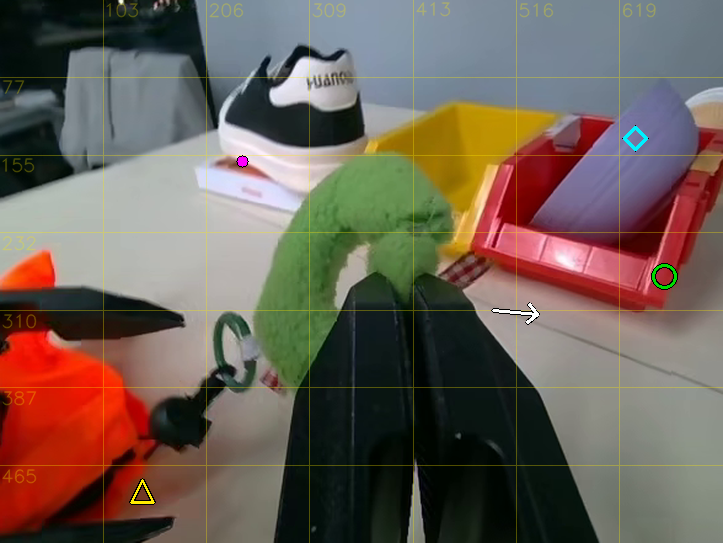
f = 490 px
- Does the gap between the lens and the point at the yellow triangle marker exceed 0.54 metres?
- no
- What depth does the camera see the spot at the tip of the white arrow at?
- 0.313 metres
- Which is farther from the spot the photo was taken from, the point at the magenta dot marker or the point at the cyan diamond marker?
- the point at the magenta dot marker
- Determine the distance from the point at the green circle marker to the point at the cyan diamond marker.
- 0.089 metres
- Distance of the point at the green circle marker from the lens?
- 0.280 metres
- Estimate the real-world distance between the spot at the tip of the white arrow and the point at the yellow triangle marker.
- 0.244 metres
